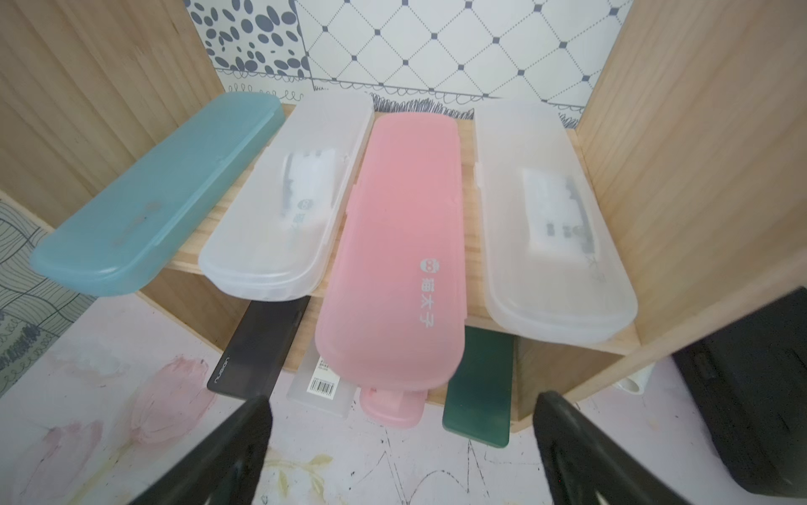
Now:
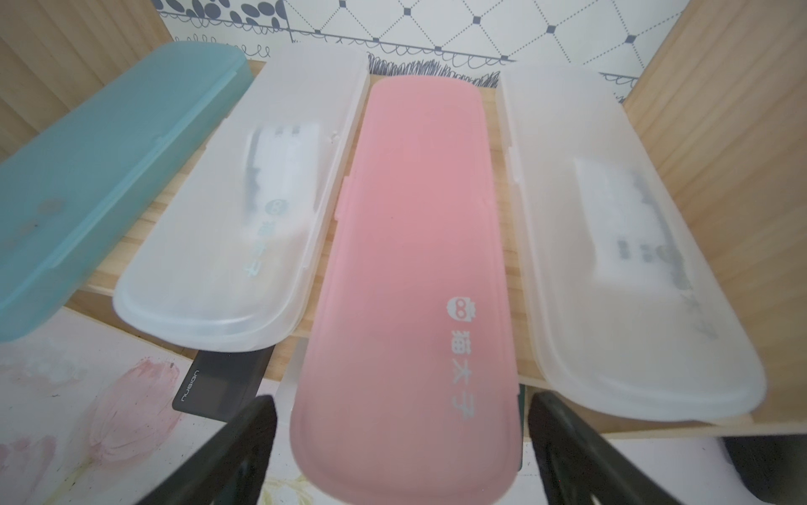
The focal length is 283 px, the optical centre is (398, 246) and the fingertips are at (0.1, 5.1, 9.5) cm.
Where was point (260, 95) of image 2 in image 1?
[292, 129]
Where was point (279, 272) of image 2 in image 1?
[307, 246]
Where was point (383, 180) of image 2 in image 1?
[380, 187]
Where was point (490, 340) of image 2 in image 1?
[449, 284]
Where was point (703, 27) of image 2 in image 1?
[617, 70]
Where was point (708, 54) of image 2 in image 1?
[618, 91]
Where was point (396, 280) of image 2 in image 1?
[387, 250]
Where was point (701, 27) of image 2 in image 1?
[616, 71]
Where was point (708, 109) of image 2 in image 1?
[619, 130]
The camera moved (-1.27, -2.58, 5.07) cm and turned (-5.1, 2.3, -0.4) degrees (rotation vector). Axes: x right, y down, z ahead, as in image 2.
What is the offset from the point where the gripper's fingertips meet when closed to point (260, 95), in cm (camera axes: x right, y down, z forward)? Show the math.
In image 1: (292, 129)
Lens distortion: small
With the camera's turn undone = (292, 129) rotated by (5.1, -2.3, 0.4) degrees = (275, 95)
Disparity in x = 275 − 260 = 15 px
Pixels from centre = 275 − 398 = -123 px
Depth = (focal length × move right − pixels from centre × move ahead) ÷ disparity = (283 × (-1.27) − (-123) × 5.07) ÷ 15 = (-359.41 − (-623.61)) ÷ 15 = 264.2 ÷ 15 = 17.6 cm
Right of the camera ≈ -8.7 cm
Down from the camera ≈ -8.8 cm
Offset = (right, down, depth) − fingertips = (-8.7, -8.8, 17.6) − (0.1, 5.1, 9.5) = (-8.8, -13.9, 8.1) cm
Between the fingers? no
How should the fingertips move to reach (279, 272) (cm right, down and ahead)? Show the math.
In image 1: (307, 246)
Lens distortion: small
With the camera's turn undone = (307, 246) rotated by (5.1, -2.3, 0.4) degrees = (294, 220)
Disparity in y = 220 − 272 = -52 px
Pixels from centre = 220 − 246 = -26 px
Depth = (focal length × move down − pixels from centre × move ahead) ÷ disparity = (283 × (-2.58) − (-26) × 5.07) ÷ (-52) = (-730.14 − (-131.82)) ÷ (-52) = -598.32 ÷ (-52) = 11.5 cm
Right of the camera = (x − centre x) × depth ÷ focal length = (279 − 398) × 11.5 ÷ 283 = -4.8 cm
Down from the camera = (y − centre y) × depth ÷ focal length = (272 − 246) × 11.5 ÷ 283 = 1.1 cm
Offset = (right, down, depth) − fingertips = (-4.8, 1.1, 11.5) − (0.1, 5.1, 9.5) = (-4.9, -4.0, 2.0) cm
Between the fingers? no
